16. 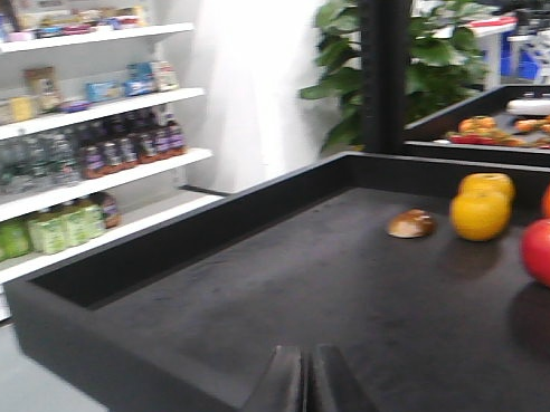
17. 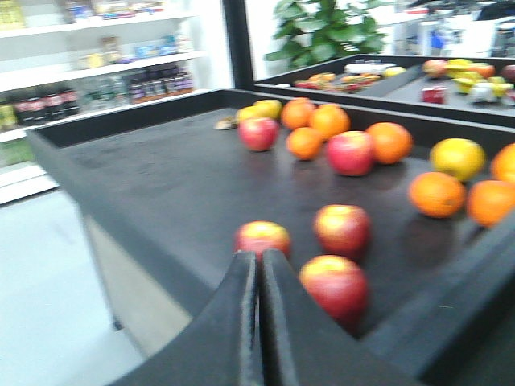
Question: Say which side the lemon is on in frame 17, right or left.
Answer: right

